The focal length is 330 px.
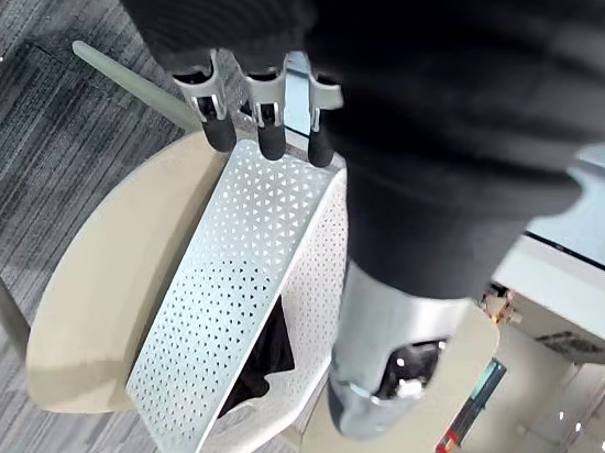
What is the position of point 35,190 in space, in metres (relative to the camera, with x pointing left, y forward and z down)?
(0.466, 0.585, -0.062)

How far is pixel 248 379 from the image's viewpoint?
43.7 centimetres

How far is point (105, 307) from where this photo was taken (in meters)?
0.319

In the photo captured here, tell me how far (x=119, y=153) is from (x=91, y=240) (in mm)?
438

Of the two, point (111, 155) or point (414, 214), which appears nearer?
point (414, 214)

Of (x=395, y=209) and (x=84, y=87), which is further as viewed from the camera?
(x=84, y=87)

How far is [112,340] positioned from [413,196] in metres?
0.376

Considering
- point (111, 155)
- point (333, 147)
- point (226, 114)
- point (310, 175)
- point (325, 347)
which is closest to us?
point (333, 147)

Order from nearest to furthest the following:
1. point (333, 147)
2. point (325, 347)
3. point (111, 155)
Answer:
point (333, 147) → point (325, 347) → point (111, 155)

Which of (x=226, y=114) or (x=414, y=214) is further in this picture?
(x=226, y=114)

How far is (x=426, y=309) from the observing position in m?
0.080

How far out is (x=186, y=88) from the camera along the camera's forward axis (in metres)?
0.115

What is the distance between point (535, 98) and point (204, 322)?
1.067 ft

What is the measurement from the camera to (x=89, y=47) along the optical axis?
0.518m

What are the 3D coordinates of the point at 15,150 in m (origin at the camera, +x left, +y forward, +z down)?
(0.464, 0.543, -0.124)

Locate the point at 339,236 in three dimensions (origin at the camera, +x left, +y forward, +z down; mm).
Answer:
(-56, 501, 16)

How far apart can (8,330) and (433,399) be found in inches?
22.17

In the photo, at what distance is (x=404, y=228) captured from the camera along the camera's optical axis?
0.231ft

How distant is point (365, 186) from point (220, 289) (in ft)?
0.938

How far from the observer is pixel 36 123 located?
1.797 feet

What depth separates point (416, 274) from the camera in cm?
7.6

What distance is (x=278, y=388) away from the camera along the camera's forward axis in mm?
489

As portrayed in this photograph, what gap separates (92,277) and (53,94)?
1.376ft
